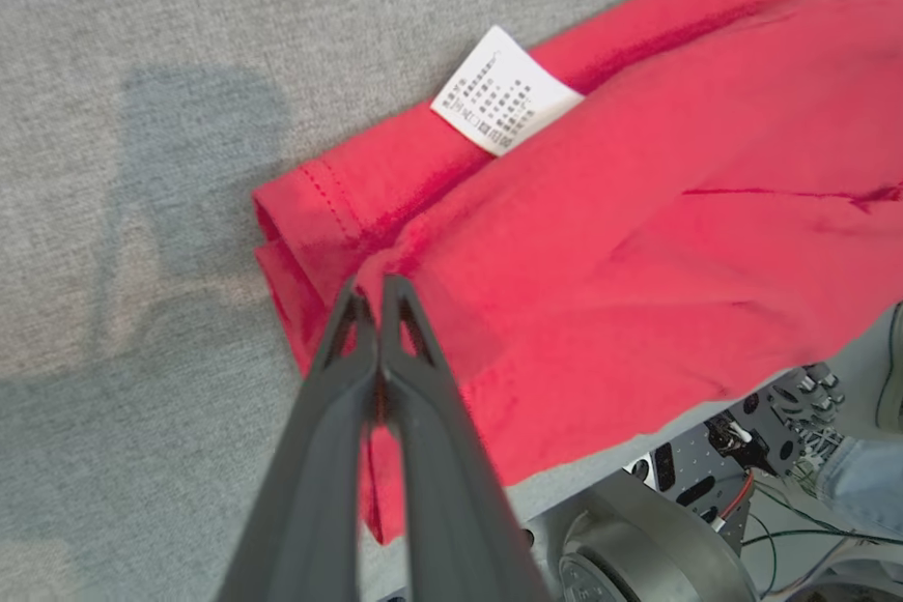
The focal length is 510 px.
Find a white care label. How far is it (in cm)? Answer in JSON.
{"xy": [503, 97], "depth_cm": 14.1}
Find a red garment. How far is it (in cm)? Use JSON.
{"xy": [660, 258], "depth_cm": 16.3}
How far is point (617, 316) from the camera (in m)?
0.17
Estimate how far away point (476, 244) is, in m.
0.13
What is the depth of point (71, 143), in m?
0.11
